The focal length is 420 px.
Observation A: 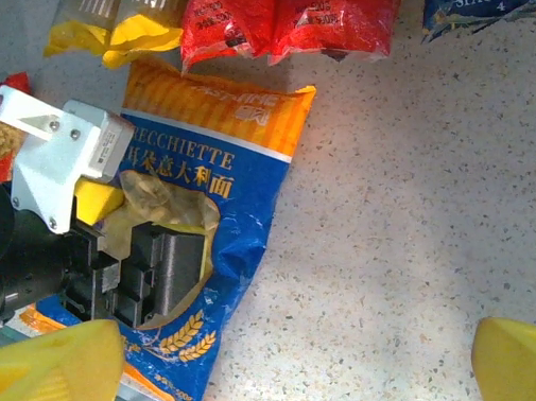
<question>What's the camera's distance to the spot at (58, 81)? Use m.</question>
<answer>0.505 meters</answer>
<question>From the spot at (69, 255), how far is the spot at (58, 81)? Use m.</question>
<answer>0.338 meters</answer>
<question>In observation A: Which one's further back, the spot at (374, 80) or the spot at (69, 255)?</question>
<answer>the spot at (374, 80)</answer>
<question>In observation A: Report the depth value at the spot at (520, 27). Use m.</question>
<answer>0.264 meters</answer>
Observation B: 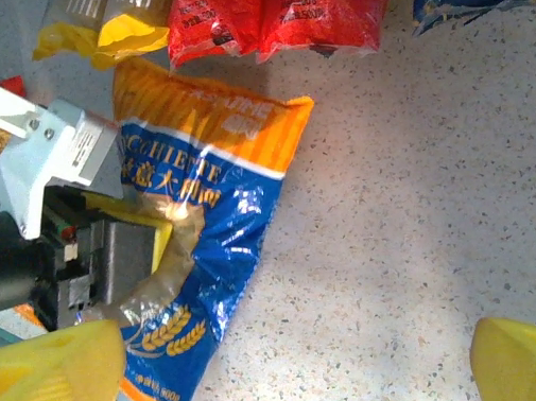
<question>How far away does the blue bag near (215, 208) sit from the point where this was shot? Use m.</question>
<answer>0.289 meters</answer>
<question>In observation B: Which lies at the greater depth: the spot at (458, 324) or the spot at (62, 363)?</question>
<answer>the spot at (458, 324)</answer>
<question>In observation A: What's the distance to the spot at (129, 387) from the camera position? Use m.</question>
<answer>0.371 meters</answer>
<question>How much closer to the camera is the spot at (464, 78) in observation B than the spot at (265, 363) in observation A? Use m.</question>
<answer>0.047 meters</answer>
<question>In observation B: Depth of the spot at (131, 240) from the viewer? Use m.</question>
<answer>0.263 meters</answer>
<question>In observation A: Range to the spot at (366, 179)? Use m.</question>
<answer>0.299 meters</answer>
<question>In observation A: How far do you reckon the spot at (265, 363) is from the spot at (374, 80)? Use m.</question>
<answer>0.227 meters</answer>
